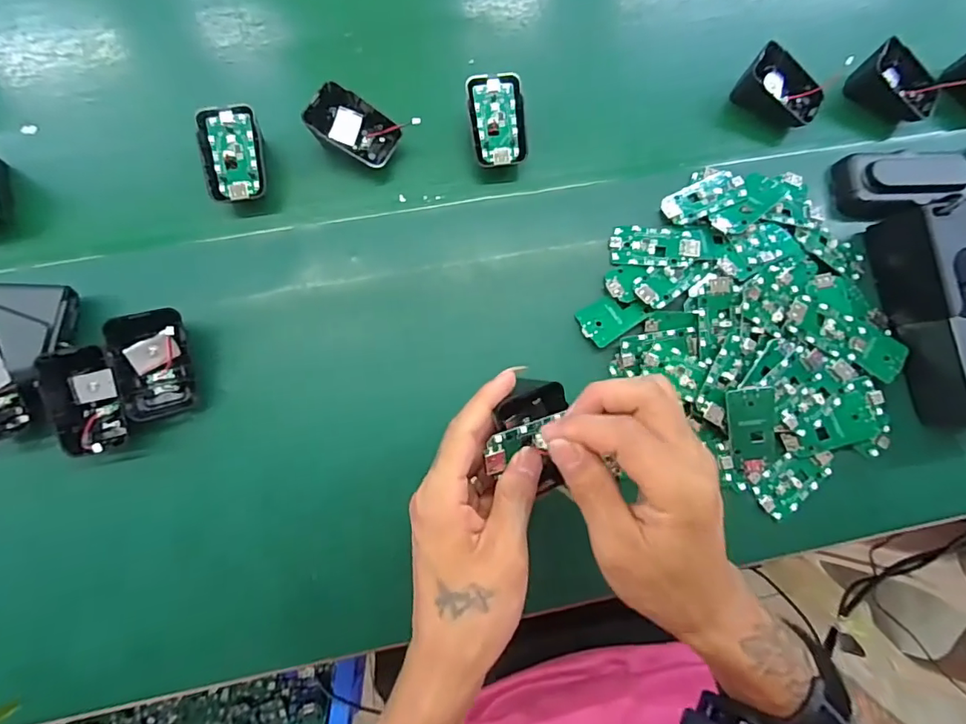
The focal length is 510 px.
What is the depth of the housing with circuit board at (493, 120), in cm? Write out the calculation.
Edges: (492, 74), (502, 167)
Physical size ~ 7.4 cm
Size in the image = sqrt((502 - 492)**2 + (167 - 74)**2) = 94 px
Distance = focal length * physical size / size in the image = 510 * 7.4 / 94 = 40.1 cm
